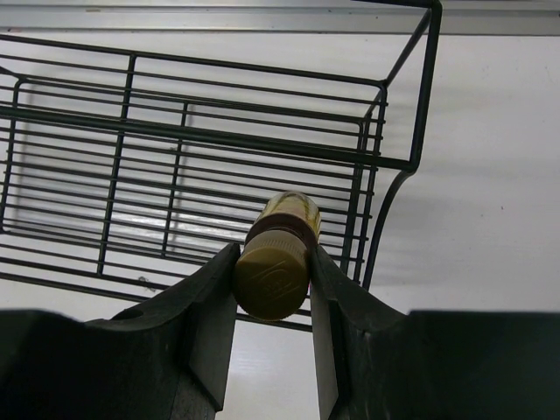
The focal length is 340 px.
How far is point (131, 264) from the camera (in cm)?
42.5
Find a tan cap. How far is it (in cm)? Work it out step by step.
Location: (271, 276)
Endpoints: (270, 230), (270, 319)
Size in the image = 319 − 230 = 89 px
Actual size ≈ 3.4 cm
Depth = focal length × actual size ÷ size in the image = 340 × 3.4 ÷ 89 = 13.0 cm
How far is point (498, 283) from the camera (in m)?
0.40
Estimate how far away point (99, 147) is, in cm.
42.6
